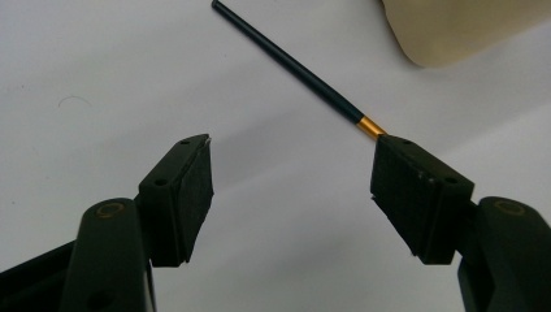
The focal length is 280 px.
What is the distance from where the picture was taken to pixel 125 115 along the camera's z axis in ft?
0.519

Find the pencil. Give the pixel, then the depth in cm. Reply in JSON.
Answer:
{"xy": [291, 69], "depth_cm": 16.5}

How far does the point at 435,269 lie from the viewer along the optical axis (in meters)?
0.171

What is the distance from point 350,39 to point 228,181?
11.2 cm

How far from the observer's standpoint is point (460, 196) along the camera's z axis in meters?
0.073

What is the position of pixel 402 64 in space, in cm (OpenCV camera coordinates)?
(7.8, -5.6, 17.2)

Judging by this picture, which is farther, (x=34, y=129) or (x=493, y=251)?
(x=34, y=129)

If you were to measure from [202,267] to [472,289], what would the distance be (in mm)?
132

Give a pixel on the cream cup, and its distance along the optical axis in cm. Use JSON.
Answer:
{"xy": [455, 30], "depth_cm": 12.6}

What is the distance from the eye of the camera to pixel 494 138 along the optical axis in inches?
6.93

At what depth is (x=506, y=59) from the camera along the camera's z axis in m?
0.178

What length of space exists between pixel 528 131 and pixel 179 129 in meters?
0.216

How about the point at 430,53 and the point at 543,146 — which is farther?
the point at 543,146

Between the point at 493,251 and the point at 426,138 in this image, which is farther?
the point at 426,138

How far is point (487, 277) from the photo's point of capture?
64 millimetres

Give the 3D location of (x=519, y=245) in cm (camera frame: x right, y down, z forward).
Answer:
(5.1, 1.9, 5.8)

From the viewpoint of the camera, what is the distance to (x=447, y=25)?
127 mm

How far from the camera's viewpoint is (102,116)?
0.157 m

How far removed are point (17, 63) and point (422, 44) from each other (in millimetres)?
219
